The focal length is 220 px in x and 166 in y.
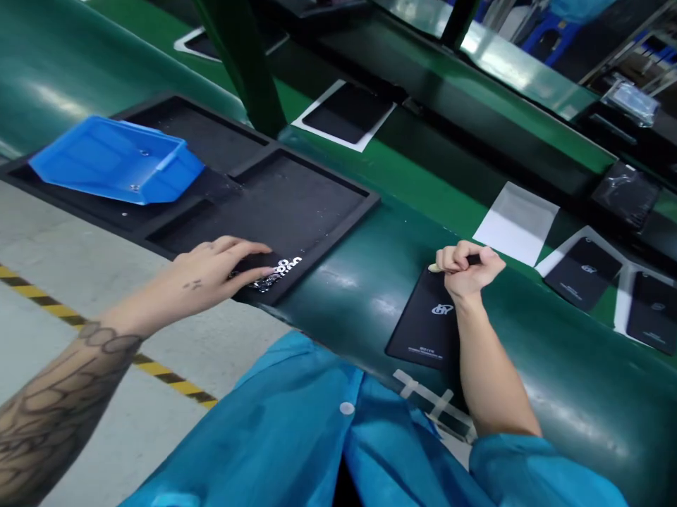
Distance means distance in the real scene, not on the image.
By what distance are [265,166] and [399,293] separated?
0.384 metres

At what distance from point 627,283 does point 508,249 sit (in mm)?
323

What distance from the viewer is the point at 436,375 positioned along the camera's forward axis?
32.6cm

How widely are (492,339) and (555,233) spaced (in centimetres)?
38.0

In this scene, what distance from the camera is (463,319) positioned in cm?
28.4

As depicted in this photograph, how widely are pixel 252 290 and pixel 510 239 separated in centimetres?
49.6

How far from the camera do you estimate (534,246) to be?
39.1cm

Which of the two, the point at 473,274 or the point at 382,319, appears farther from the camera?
the point at 382,319

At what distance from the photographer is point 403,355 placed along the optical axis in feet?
1.102

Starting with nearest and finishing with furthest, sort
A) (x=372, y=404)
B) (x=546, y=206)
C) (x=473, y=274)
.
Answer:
(x=473, y=274) → (x=372, y=404) → (x=546, y=206)

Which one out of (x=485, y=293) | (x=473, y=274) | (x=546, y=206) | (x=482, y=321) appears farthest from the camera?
(x=546, y=206)

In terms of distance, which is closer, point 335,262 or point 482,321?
point 482,321

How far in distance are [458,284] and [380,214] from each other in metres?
0.223

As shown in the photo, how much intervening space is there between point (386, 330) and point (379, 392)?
129 millimetres

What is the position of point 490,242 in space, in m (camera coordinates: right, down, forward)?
(0.310, -0.032, 0.394)

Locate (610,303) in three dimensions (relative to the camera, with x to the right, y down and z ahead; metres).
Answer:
(0.580, 0.146, 0.346)

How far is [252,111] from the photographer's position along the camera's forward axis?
0.399 meters

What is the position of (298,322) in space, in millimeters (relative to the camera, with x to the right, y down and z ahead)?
(-58, 141, 368)

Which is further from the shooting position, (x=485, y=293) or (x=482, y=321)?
(x=485, y=293)

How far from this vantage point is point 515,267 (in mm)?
365

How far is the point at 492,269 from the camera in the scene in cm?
22.0

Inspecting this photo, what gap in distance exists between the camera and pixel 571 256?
0.380 metres

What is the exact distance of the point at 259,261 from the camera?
15.36 inches
